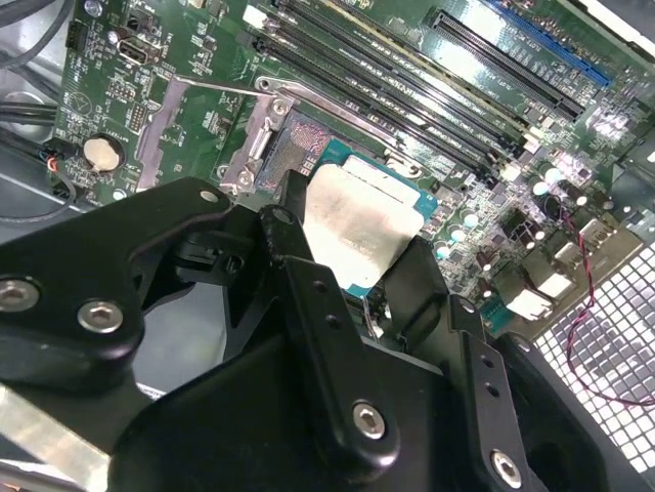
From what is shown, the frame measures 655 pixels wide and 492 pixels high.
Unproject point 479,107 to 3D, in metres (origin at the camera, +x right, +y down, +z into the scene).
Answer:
(0.081, -0.071, 0.212)

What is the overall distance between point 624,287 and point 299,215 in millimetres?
191

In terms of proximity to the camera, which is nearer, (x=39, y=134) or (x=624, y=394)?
(x=624, y=394)

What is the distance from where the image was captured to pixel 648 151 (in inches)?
8.30

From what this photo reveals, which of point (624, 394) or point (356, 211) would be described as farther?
point (624, 394)

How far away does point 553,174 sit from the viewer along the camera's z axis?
0.222 metres

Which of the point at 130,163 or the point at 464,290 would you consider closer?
the point at 130,163

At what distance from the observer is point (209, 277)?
10.7 cm

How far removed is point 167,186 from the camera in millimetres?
102

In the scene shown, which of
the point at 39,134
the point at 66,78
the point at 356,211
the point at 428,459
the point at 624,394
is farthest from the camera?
the point at 39,134

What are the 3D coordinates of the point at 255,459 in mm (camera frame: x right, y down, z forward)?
(-10, 31, 58)

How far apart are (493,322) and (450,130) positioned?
0.466 ft

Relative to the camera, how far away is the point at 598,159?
225mm

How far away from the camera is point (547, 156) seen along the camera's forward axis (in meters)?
0.225

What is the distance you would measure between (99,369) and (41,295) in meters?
0.015

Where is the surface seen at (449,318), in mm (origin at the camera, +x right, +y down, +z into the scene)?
(35, 21, 114)

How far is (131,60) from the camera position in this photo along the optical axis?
0.682 ft

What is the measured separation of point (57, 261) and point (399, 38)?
7.22 inches

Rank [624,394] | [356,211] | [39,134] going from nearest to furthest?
[356,211], [624,394], [39,134]

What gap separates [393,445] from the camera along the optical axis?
0.062m

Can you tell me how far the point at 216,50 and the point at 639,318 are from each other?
9.79 inches

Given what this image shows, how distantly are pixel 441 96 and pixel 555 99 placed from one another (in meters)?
0.056

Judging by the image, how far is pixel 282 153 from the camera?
0.226 metres
